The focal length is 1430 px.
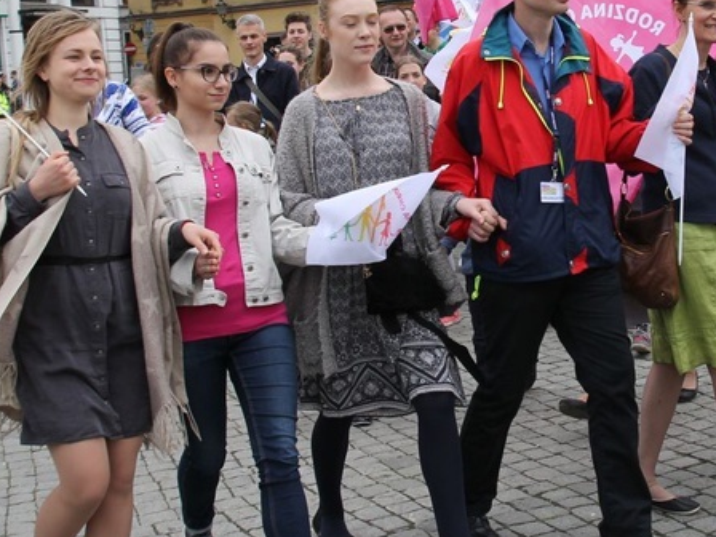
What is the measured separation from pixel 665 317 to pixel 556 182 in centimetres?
83

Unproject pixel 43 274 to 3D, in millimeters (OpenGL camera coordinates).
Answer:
(-868, -16, -3988)

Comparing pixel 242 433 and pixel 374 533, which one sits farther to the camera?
pixel 242 433

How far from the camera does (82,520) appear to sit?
4.06 meters

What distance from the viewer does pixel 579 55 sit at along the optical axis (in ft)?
14.9

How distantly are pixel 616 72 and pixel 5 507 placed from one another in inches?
118

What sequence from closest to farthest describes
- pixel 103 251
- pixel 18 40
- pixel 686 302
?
1. pixel 103 251
2. pixel 686 302
3. pixel 18 40

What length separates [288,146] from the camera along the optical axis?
4571mm

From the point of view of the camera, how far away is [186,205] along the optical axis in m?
4.29

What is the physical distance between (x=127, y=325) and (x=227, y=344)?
0.38 metres

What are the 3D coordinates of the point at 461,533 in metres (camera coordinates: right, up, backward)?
(0.32, -0.81, -4.36)

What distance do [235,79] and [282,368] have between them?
203 inches

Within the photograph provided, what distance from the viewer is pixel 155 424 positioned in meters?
4.08

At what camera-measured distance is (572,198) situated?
4.44 m

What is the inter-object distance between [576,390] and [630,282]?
247 centimetres

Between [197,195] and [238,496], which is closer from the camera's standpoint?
[197,195]

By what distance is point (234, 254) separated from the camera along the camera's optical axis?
4306 millimetres

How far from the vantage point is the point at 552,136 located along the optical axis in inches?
175

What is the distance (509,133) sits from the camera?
4.45 metres

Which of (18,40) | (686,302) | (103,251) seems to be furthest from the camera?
(18,40)

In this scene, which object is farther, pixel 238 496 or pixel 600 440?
pixel 238 496

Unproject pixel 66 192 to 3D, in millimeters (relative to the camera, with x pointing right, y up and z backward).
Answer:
(-788, 205, -3899)

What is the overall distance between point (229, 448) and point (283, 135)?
2.35 meters
